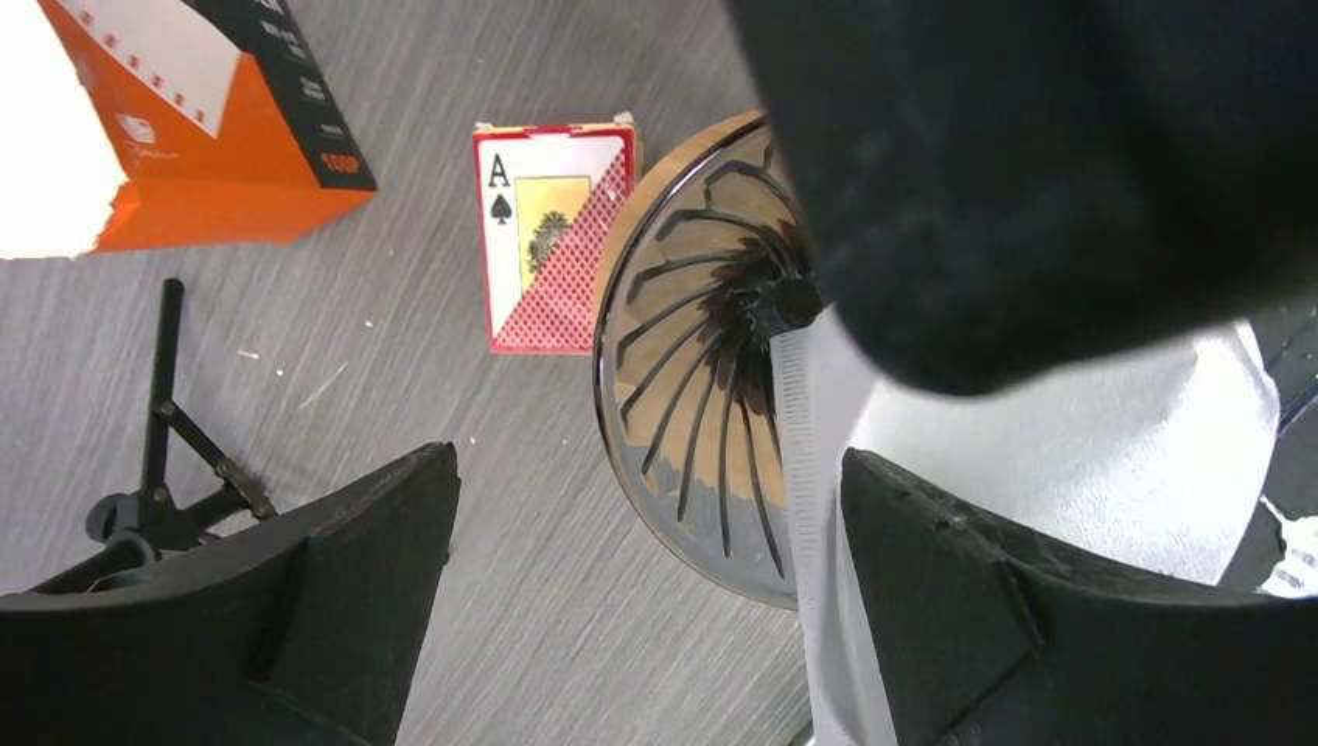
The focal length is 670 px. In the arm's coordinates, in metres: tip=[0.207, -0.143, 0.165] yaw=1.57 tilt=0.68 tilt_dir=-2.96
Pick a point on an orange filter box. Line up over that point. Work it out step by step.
Orange filter box: pixel (176, 132)
Going straight down, the gripper lands at: (647, 457)
Gap right in the image ≈ -0.146 m
Gap up in the image ≈ 0.078 m
Image right, in the arm's axes = (cos(yaw), sin(yaw)) = (cos(1.57), sin(1.57)) = (0.001, 1.000)
Image up, in the arm's axes = (-sin(yaw), cos(yaw)) = (-1.000, 0.001)
Move = gap right × image right + gap up × image up = -0.146 × (0.001, 1.000) + 0.078 × (-1.000, 0.001) = (-0.078, -0.146) m
Target = tip + move = (0.207, -0.143) + (-0.078, -0.146) = (0.129, -0.289) m
Distance to move = √((-0.078)² + (-0.146)²) = 0.166 m
Lined up already (within 0.02 m)? 0.166 ≥ 0.02, so no
